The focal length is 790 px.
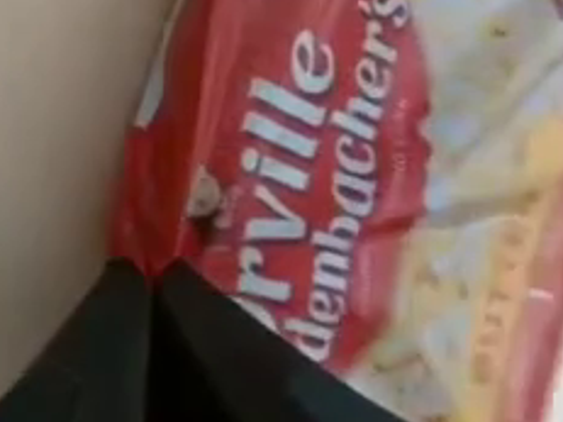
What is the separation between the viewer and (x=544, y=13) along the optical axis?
0.151m

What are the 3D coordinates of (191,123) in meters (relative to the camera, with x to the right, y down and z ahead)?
(-0.012, -0.012, 0.109)

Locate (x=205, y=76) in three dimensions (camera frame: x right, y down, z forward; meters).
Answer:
(-0.010, -0.019, 0.109)

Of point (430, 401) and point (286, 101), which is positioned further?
point (430, 401)

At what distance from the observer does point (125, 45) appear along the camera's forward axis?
111mm

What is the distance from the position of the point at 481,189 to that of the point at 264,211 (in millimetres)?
47

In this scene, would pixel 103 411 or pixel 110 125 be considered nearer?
pixel 103 411

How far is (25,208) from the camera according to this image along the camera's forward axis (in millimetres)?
105

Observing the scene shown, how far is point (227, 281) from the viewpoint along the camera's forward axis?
4.54 inches

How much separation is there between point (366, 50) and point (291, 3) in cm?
1.6

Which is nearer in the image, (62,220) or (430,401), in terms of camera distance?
(62,220)

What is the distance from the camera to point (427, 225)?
141 mm

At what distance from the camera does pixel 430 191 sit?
0.460 feet

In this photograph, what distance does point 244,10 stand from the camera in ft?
0.367

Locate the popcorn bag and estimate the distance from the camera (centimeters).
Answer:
(403, 150), 13.5 centimeters

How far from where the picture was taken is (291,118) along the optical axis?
11.9 centimetres

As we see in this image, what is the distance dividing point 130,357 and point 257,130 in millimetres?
49
